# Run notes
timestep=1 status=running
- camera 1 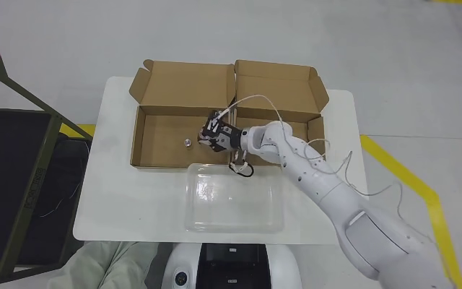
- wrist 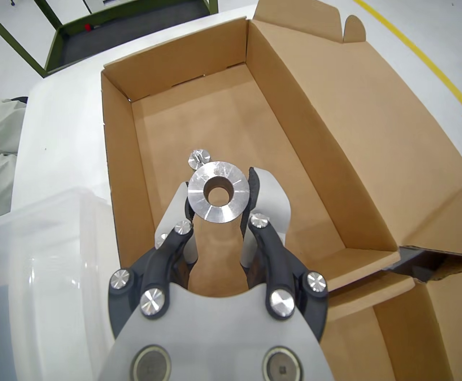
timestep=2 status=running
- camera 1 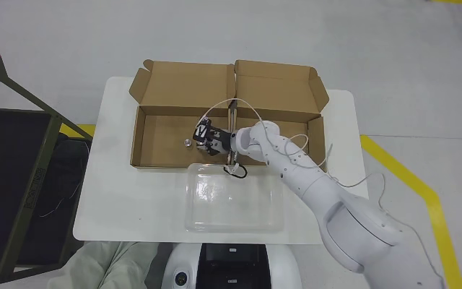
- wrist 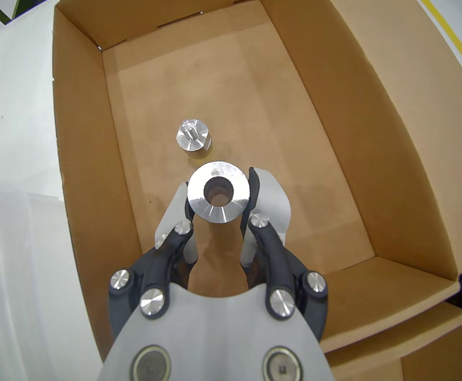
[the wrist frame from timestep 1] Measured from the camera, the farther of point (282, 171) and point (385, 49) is point (385, 49).
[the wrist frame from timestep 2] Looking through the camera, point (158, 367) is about 4.4 centimeters away.
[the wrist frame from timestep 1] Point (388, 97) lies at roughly 23.8 centimeters from the camera.
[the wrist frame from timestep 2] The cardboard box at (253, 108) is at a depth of 17.2 centimeters.
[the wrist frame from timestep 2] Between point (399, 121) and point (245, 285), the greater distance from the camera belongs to point (245, 285).
